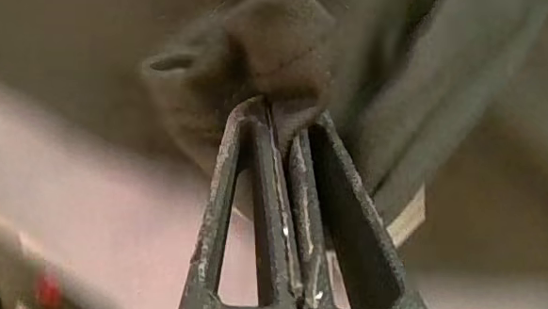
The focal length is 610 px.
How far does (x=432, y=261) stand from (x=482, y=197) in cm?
3.5

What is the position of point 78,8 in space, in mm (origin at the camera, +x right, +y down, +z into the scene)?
(-102, -77, 307)

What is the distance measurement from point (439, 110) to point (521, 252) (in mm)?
74

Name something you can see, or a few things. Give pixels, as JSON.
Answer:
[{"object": "garment", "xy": [263, 32]}]

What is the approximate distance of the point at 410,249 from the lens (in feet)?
0.901

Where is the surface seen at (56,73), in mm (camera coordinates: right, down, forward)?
(-116, -43, 312)

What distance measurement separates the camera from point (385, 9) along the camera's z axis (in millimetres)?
257

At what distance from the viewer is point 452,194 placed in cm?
27.0

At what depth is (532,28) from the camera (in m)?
0.261

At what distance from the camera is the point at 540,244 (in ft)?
0.883

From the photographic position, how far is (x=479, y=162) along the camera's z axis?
0.872 ft

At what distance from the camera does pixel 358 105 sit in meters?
0.255

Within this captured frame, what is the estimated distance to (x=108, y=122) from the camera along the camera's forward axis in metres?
0.317

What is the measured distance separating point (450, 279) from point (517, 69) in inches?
3.76

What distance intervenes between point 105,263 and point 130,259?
0.052 ft
